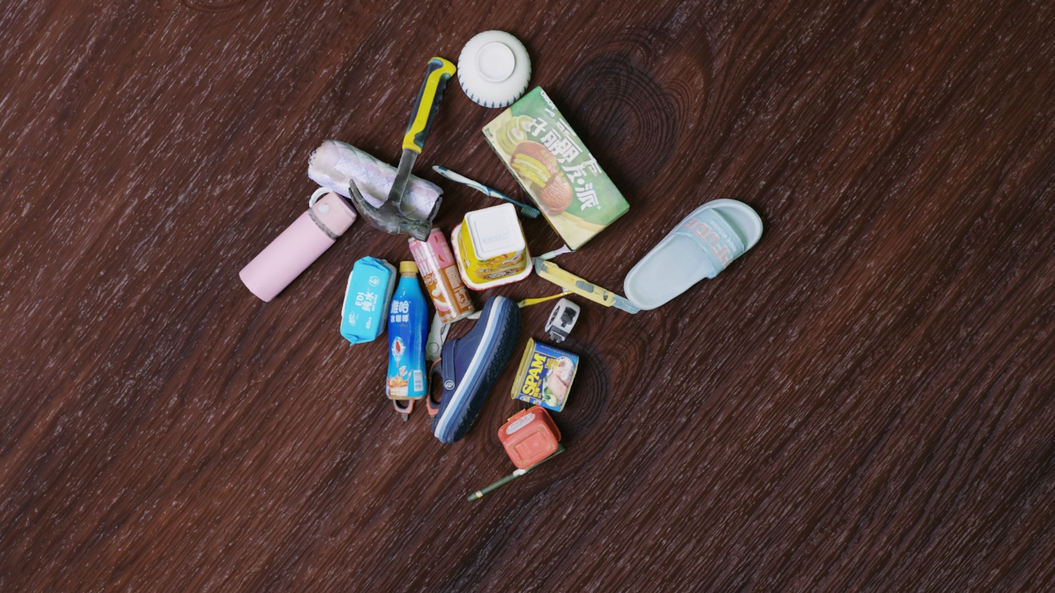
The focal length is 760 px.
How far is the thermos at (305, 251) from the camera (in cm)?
118.9
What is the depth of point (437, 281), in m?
1.17
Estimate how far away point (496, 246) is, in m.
1.09
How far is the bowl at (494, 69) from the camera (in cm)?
116.7
